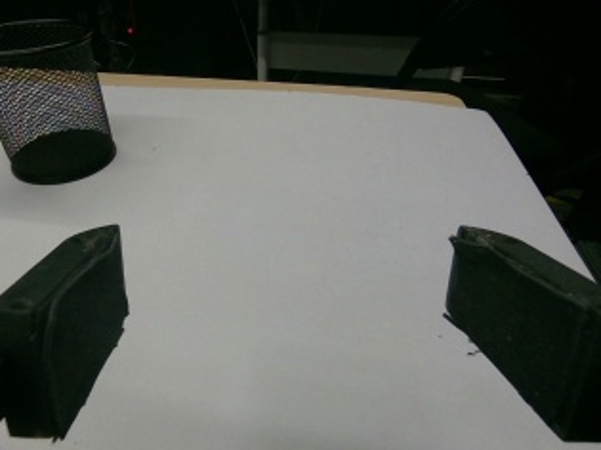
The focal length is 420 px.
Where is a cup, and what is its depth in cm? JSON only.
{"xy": [25, 56], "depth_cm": 25.7}
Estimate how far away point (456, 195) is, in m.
0.295
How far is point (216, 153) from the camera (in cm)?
34.6
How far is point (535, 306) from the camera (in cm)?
7.2
